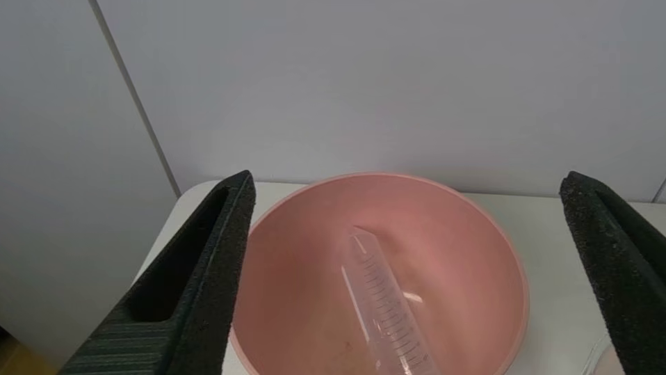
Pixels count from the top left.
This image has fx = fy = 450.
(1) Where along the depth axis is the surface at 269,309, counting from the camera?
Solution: Approx. 257 millimetres
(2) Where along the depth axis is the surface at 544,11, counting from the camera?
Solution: Approx. 255 millimetres
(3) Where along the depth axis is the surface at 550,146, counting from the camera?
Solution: Approx. 322 millimetres
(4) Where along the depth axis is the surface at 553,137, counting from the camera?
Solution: Approx. 316 millimetres
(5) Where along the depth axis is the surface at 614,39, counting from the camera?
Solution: Approx. 259 millimetres
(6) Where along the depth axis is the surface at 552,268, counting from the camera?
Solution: Approx. 305 millimetres
